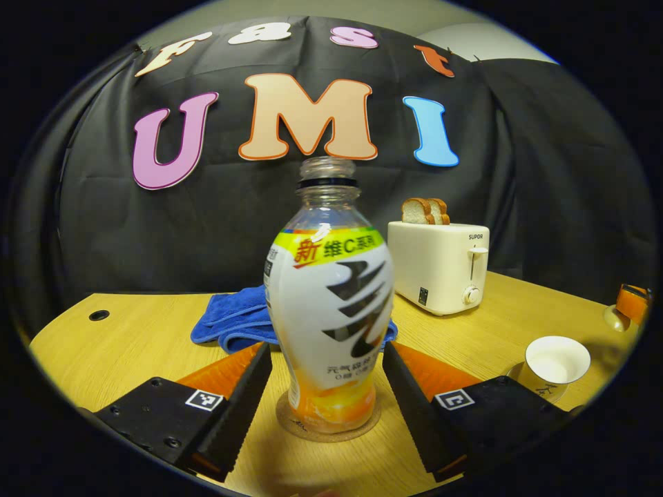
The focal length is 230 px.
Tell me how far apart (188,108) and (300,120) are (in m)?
0.326

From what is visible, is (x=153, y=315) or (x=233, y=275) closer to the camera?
(x=153, y=315)

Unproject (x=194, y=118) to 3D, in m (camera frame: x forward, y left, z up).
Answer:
(0.394, 0.353, 0.387)

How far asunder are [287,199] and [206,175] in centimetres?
21.6

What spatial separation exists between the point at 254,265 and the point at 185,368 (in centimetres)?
36.4

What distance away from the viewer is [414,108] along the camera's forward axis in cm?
55.9

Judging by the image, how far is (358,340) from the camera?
8.3 centimetres

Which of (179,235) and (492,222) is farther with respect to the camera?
(492,222)

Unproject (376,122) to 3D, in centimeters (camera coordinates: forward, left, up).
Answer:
(54.3, -13.4, 42.1)

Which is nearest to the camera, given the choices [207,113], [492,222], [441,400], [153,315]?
[441,400]

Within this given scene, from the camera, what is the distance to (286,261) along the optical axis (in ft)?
0.268

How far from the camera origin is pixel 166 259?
0.454m

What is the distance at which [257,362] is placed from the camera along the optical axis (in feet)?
0.365

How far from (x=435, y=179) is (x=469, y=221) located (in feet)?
0.700

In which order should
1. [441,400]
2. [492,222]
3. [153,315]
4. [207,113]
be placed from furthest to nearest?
1. [492,222]
2. [207,113]
3. [153,315]
4. [441,400]

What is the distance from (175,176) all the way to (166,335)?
41.6cm

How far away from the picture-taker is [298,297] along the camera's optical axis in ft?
0.260

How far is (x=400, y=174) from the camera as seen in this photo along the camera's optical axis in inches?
23.13

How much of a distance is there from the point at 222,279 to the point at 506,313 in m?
0.640

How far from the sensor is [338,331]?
0.263ft

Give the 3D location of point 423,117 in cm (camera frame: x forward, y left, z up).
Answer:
(56.6, -30.4, 49.3)

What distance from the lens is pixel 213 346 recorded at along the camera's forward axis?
0.239 m

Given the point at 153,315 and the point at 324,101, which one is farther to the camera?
the point at 324,101
